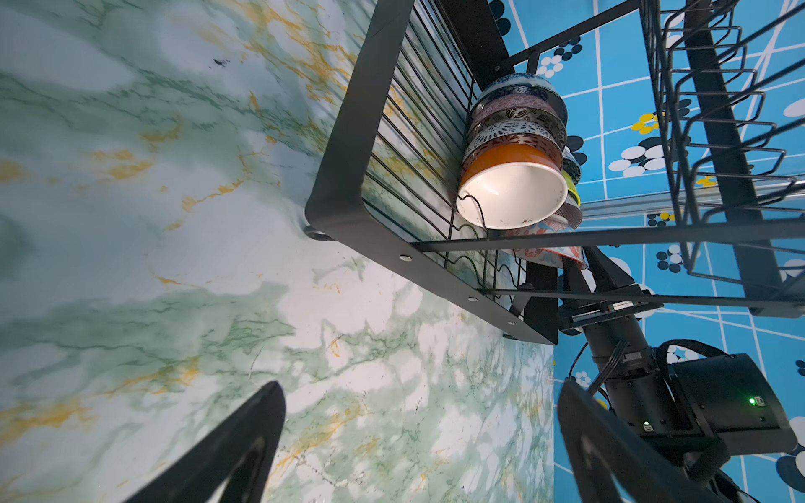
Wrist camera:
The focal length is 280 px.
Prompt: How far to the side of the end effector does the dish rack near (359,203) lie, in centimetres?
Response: Left 2.8 centimetres.

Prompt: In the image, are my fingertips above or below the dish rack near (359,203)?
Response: Below.

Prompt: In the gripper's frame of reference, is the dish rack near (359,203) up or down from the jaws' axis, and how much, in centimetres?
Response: Up 4.0 centimetres.

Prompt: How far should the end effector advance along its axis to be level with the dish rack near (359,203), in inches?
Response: 2.6 inches.

